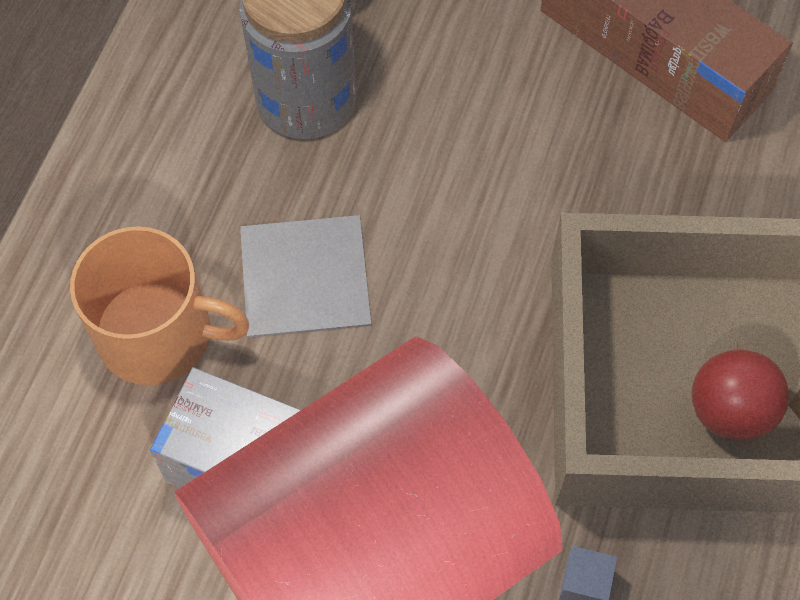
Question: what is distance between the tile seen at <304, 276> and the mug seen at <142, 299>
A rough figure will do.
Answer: About 126 mm.

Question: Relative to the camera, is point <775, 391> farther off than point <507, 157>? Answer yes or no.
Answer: No.

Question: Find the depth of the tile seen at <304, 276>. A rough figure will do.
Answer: About 1076 mm.

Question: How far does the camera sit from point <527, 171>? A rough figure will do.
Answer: About 1119 mm.

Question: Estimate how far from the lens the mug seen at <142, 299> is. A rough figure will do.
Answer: About 1068 mm.

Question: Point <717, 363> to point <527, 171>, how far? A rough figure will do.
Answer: About 236 mm.

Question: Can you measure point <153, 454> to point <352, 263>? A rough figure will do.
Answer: About 229 mm.

